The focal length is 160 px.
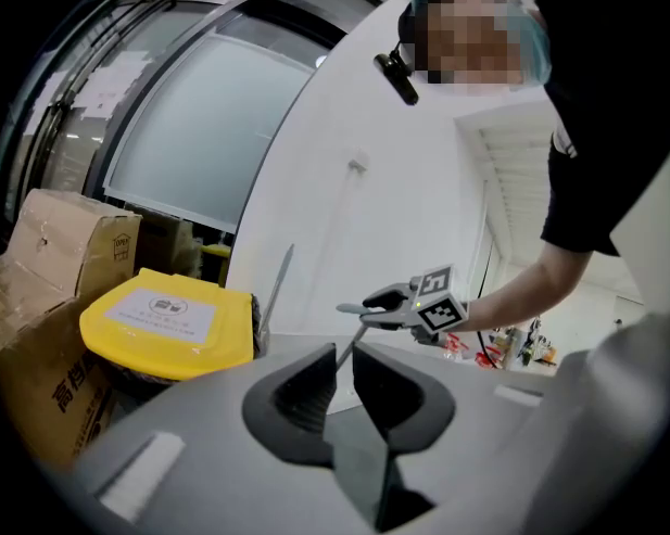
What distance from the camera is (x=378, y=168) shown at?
0.720m

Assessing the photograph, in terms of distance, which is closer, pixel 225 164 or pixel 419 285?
pixel 419 285

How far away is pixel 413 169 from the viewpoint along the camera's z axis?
2.739 feet

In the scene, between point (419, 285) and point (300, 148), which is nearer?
point (419, 285)

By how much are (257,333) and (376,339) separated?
19.02 inches

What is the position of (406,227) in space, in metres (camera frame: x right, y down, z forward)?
(0.418, -0.235, 0.895)

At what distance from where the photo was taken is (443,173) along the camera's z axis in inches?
39.51

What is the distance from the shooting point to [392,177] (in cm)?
77.2

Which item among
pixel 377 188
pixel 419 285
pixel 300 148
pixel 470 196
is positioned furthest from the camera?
pixel 470 196

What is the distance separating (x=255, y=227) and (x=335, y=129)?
0.526 m

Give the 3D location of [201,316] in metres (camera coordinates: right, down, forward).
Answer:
(-0.283, 0.104, 0.285)

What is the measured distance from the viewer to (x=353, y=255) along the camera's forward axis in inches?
29.63

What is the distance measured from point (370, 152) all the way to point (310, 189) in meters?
0.378

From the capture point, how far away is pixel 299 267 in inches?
25.04

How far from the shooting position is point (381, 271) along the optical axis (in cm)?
86.3

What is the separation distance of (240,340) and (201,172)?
2.808 feet

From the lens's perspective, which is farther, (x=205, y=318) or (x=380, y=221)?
(x=380, y=221)

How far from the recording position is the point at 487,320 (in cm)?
21.9

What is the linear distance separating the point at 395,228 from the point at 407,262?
0.241 metres

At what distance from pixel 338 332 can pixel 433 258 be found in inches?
34.88

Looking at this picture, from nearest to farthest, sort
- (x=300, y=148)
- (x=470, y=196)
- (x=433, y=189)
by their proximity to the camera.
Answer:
(x=300, y=148) < (x=433, y=189) < (x=470, y=196)

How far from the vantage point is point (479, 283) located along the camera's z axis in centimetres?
255.8

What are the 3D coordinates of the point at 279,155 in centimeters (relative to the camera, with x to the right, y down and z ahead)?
(-19.9, -39.9, 50.2)
